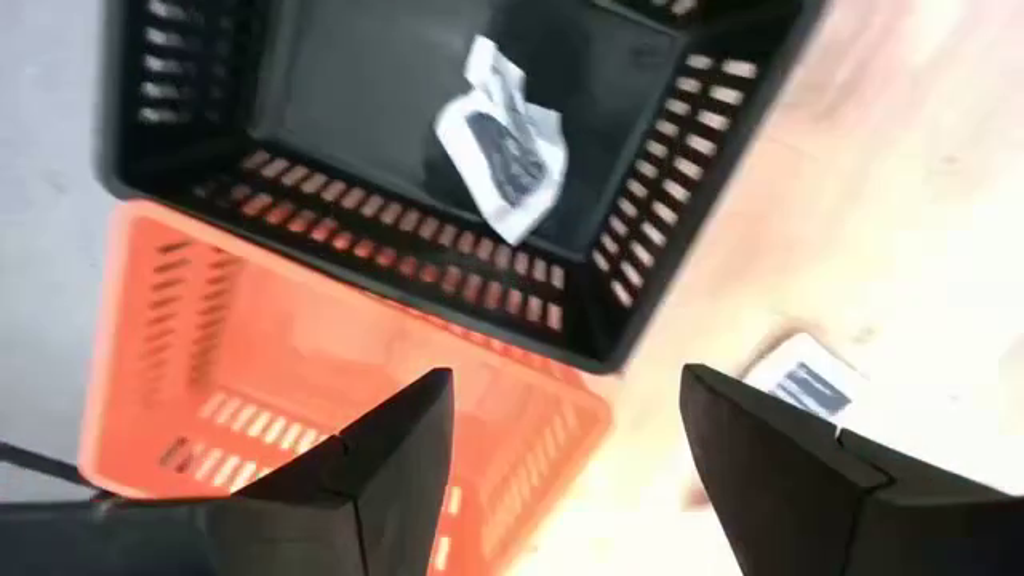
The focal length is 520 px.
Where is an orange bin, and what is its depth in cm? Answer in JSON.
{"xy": [253, 352], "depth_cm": 21.8}
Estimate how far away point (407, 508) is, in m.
0.076
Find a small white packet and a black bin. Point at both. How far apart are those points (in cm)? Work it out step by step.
Small white packet: pixel (500, 133), depth: about 16.9 cm
Black bin: pixel (276, 96), depth: about 17.5 cm
Offset in the image plane: about 7.8 cm
Depth offset = 17.5 - 16.9 = 0.6 cm
Distance = sqrt(offset in the image plane^2 + depth offset^2) = sqrt(7.8^2 + 0.6^2) = 7.8 cm
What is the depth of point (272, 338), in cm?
21.5
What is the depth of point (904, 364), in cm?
21.0
